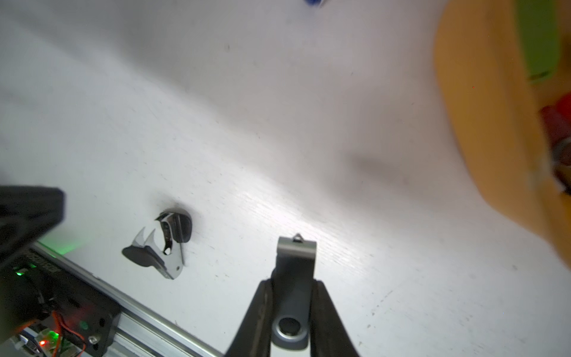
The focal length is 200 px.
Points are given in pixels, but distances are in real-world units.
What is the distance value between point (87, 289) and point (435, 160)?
1.067ft

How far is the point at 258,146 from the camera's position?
150 millimetres

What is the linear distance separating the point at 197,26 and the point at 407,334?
0.901ft

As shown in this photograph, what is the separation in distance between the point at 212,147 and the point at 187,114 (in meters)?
0.03

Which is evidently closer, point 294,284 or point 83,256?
point 294,284

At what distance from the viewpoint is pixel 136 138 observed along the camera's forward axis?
0.16 metres

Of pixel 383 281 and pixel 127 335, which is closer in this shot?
pixel 383 281

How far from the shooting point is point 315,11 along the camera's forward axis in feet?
0.42

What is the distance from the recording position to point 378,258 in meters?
0.16

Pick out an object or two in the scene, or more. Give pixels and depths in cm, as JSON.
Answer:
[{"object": "grey swivel-cap usb flash drive", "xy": [295, 265], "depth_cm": 8.2}, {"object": "black staple remover", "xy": [166, 244], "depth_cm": 16.1}]

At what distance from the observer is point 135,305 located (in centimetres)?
19.9

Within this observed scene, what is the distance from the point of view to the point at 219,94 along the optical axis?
0.478 ft

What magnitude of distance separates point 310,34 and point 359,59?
0.117ft

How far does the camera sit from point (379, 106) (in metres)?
0.14

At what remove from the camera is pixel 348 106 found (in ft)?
0.45

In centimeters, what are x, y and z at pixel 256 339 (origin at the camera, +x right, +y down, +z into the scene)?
(-0.9, 4.7, 6.3)

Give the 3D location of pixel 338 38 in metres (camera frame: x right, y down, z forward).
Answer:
(0.035, -0.084, 0.130)

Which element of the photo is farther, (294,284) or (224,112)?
(224,112)
